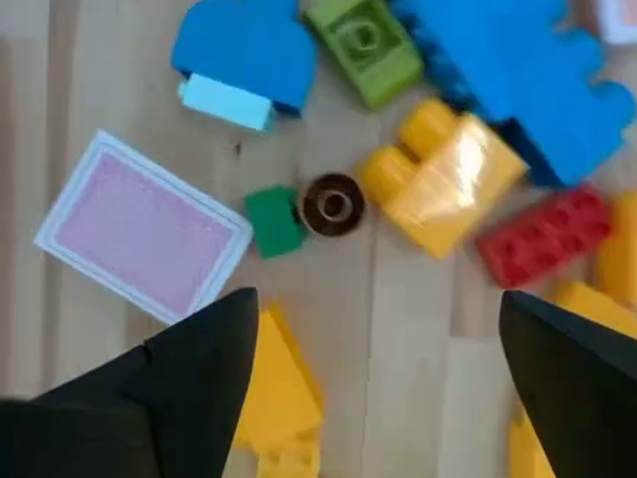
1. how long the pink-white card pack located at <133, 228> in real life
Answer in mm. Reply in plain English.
It's 91 millimetres long.
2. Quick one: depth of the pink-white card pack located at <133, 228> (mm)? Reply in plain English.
The depth is 232 millimetres.
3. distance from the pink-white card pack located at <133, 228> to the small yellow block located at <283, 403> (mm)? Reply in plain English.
~114 millimetres
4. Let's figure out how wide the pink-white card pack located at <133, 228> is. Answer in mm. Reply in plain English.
Best guess: 64 millimetres.
